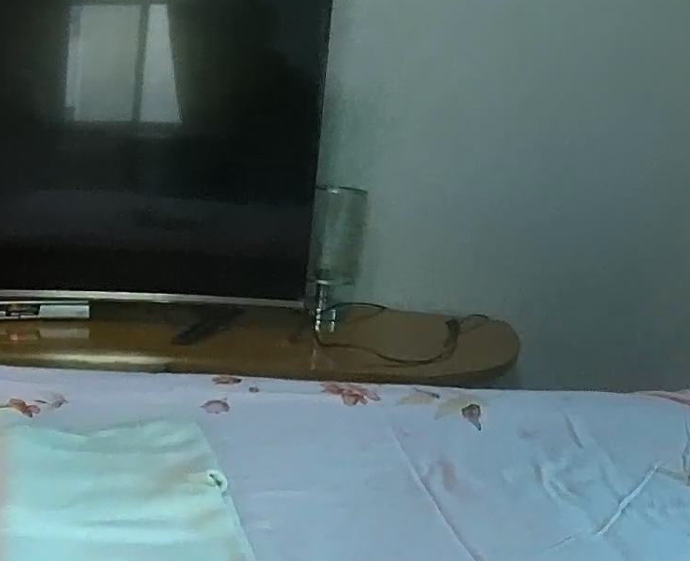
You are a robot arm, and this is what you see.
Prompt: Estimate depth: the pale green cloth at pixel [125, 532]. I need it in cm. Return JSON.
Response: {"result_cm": 45.3}

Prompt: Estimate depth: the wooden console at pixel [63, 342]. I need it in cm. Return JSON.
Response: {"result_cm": 113.2}

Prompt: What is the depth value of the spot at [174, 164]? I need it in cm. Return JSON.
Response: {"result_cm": 119.0}

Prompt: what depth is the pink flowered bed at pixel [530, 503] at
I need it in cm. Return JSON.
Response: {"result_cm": 62.0}

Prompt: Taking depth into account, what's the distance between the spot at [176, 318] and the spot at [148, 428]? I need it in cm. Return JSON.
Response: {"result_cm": 70.7}

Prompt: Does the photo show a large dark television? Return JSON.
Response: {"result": true}

